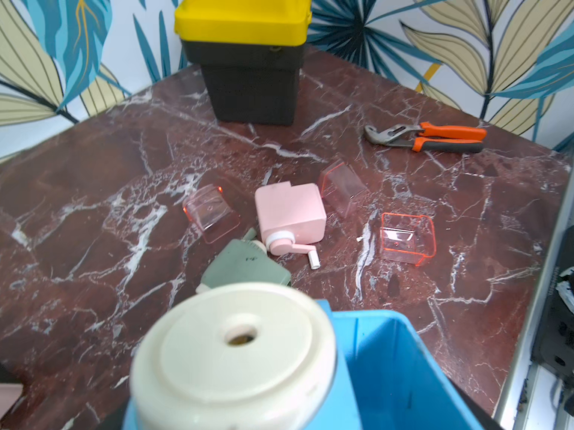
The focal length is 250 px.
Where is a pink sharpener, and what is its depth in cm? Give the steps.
Location: (290, 208)
Edges: (261, 231), (326, 221)
Span in pixels = sqrt((326 - 261)^2 + (231 - 221)^2) = 66 px
True span: about 7.5 cm
Distance from the camera = focal length * true span / span in pixels = 250 * 7.5 / 66 = 28.4 cm
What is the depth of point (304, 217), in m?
0.289
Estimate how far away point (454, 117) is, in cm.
47.4
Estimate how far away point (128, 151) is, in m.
0.416
